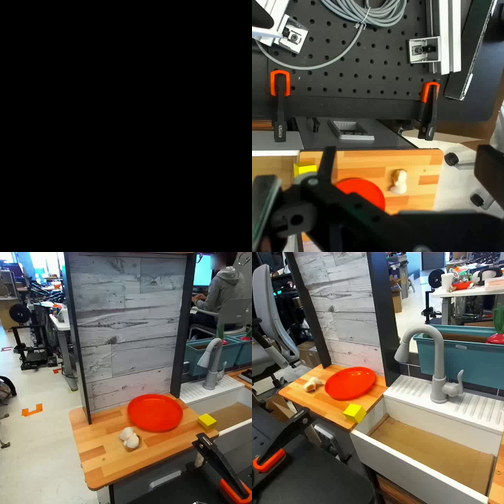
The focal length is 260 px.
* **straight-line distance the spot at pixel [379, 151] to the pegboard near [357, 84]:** 0.194 m.
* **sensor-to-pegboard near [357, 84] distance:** 0.507 m.
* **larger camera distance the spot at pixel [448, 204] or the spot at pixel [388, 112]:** The spot at pixel [448, 204].
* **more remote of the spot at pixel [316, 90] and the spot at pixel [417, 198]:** The spot at pixel [417, 198].
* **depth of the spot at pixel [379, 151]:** 0.629 m.
